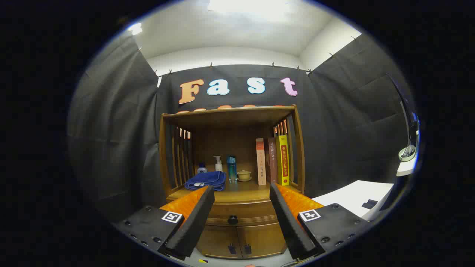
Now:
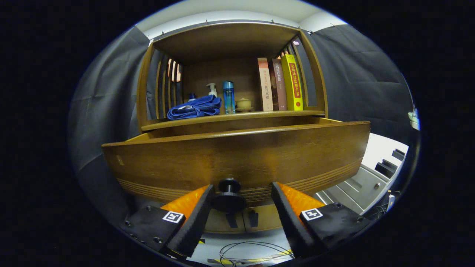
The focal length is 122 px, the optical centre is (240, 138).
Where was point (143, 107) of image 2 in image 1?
[167, 183]
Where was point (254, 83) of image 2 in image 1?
[252, 155]
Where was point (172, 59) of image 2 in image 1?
[182, 129]
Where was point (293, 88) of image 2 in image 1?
[282, 169]
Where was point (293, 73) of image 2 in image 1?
[284, 156]
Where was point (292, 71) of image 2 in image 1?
[283, 153]
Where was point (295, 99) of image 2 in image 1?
[283, 177]
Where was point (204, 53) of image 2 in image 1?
[211, 126]
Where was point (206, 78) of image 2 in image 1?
[212, 145]
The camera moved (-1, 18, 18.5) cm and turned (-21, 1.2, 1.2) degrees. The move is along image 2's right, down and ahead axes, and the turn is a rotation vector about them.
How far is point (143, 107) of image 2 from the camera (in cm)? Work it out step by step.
Same point in image 1: (167, 183)
Lens distortion: too large to triangulate
Depth by eye ≈ 28.7 cm
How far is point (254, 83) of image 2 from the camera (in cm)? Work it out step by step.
Same point in image 1: (252, 155)
Lens distortion: too large to triangulate
Depth by eye ≈ 61.4 cm
